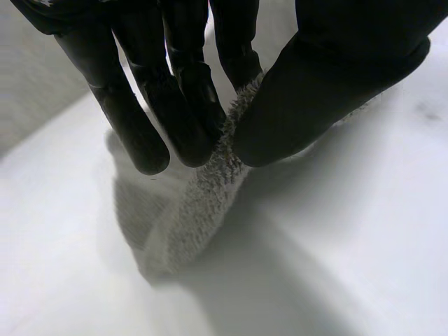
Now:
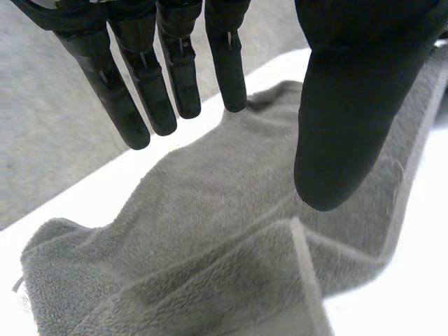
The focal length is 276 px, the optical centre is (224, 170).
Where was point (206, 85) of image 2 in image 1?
out of view
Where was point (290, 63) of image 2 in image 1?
out of view
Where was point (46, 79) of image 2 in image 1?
out of view
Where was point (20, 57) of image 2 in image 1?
out of view
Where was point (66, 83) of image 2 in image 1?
out of view
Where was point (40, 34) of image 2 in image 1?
out of view
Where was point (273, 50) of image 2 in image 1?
out of view
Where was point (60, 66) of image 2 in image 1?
out of view
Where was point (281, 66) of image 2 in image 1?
out of view
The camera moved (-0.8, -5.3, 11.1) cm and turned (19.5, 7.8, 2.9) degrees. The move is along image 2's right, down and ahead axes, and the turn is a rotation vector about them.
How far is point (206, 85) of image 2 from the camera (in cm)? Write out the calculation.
Match in image 1: out of view, so can't triangulate
Estimated depth ≈ 79.6 cm
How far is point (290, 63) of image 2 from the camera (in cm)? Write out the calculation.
Match in image 1: out of view, so can't triangulate
Estimated depth ≈ 85.8 cm
